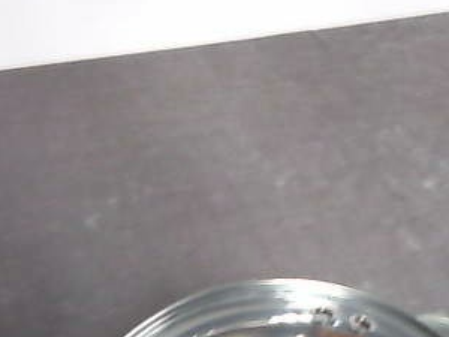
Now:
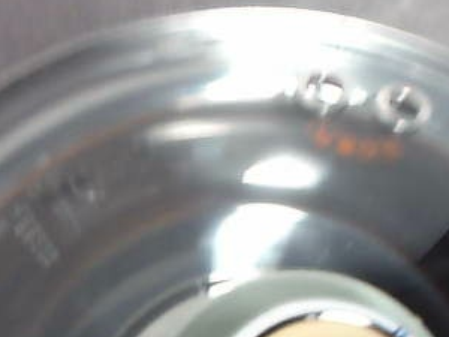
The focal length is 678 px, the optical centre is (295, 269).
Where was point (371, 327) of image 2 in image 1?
out of view
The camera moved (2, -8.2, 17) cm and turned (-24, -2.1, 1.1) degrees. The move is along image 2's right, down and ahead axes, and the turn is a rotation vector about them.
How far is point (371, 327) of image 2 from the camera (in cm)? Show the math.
In image 1: out of view, so can't triangulate
Depth ≈ 12.6 cm
